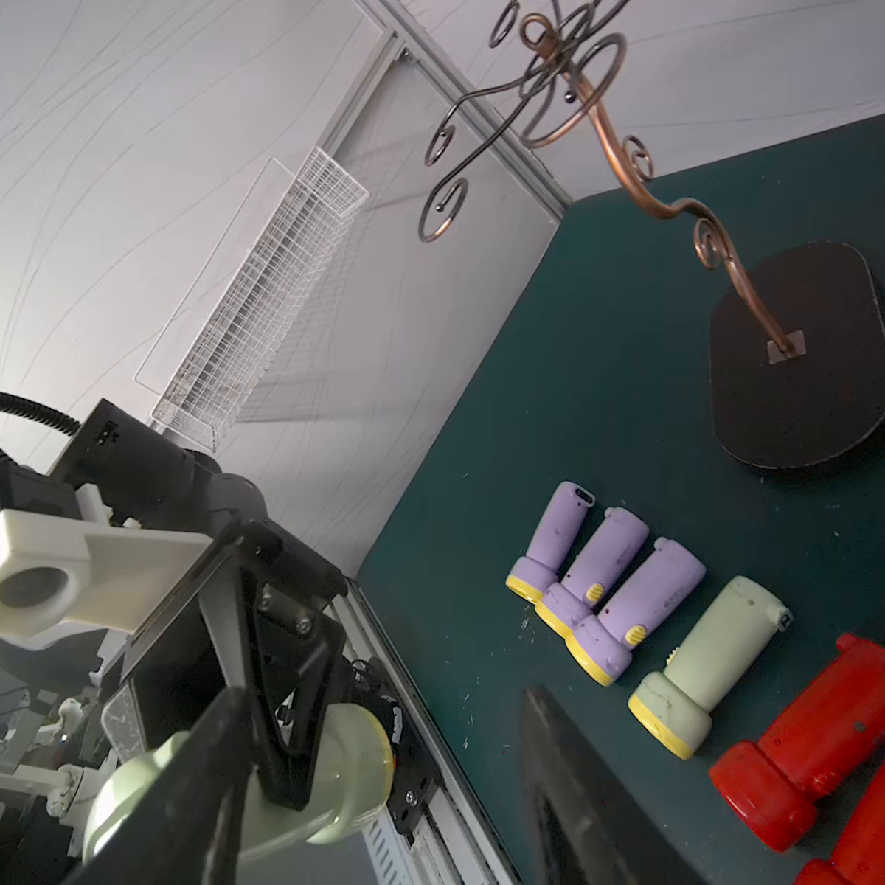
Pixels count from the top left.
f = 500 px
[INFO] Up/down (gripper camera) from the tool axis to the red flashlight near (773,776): down
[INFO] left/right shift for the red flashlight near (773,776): 22 centimetres right
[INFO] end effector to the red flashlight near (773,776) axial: 11 centimetres
